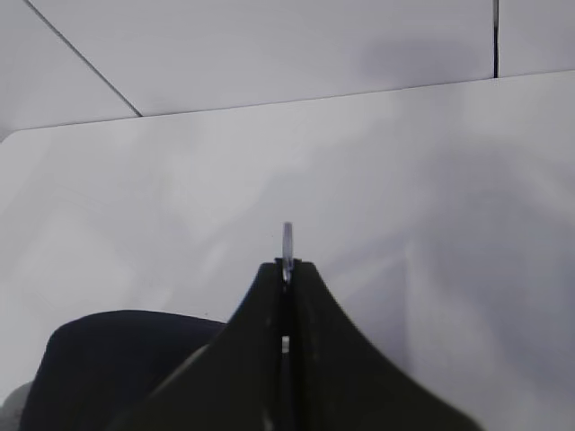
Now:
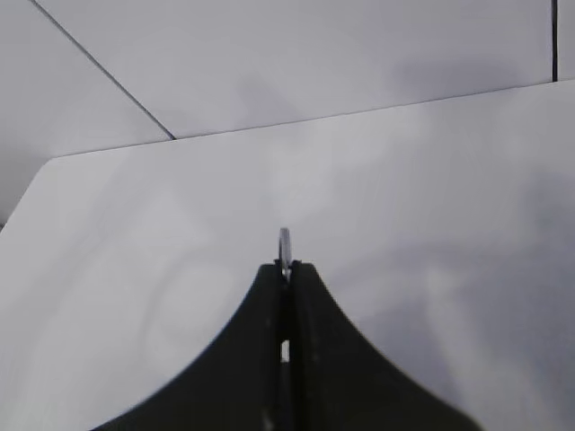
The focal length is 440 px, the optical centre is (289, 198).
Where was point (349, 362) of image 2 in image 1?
on the gripper
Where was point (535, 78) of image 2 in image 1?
[480, 73]
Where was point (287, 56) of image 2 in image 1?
[255, 42]
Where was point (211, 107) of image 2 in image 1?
[180, 87]
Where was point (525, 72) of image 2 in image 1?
[470, 67]
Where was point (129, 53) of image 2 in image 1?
[100, 31]
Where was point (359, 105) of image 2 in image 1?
[322, 91]
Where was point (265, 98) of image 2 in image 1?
[233, 80]
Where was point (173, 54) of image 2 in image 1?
[144, 34]
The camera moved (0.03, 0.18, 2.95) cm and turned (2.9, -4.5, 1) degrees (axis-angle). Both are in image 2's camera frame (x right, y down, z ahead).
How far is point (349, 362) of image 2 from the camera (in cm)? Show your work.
Same point in image 1: it moves with the camera, so can't triangulate
Depth by eye ≈ 7.3 cm
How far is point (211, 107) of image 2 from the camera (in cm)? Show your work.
Same point in image 1: (180, 87)
Lens distortion: small
Corrected for the turn = (180, 87) rotated by (-2.9, 4.5, -1) degrees = (215, 114)
Disparity in y = 114 - 107 = 7 px, too small to triangulate
Depth by eye ≈ 48.0 cm
